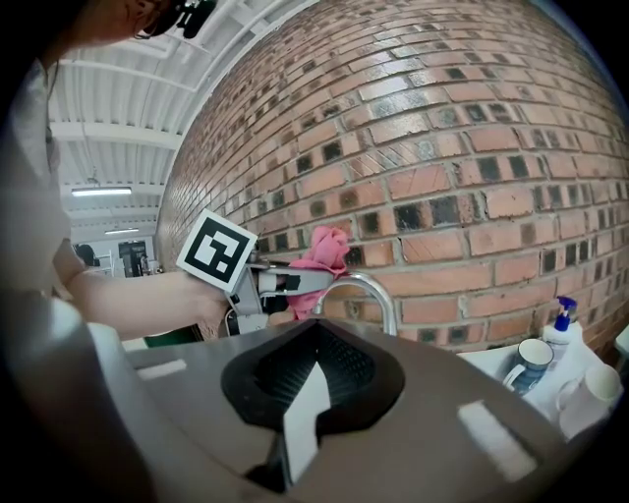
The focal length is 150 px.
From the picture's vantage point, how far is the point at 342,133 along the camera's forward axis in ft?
0.927

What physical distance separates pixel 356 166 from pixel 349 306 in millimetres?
306

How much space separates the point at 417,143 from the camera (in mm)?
213

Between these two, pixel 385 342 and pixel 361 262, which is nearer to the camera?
pixel 385 342

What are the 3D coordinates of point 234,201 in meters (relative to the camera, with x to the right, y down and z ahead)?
(-0.318, -0.180, 0.516)

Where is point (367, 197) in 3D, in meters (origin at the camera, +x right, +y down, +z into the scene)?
(0.099, -0.101, 0.278)

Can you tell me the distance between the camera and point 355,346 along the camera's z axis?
0.067 meters

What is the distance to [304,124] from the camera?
0.327 meters

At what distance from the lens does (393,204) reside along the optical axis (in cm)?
25.4

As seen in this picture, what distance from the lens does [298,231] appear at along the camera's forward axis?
0.373 m

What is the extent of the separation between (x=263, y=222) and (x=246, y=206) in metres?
0.113

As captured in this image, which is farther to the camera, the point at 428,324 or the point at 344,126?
the point at 344,126

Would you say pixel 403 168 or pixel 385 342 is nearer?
pixel 385 342

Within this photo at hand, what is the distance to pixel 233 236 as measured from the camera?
0.454 ft

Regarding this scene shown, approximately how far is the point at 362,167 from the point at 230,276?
29.8cm

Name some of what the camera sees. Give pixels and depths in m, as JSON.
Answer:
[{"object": "curved chrome faucet", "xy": [370, 288], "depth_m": 0.213}]

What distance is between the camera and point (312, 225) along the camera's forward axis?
35.0 centimetres

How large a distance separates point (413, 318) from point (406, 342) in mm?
253
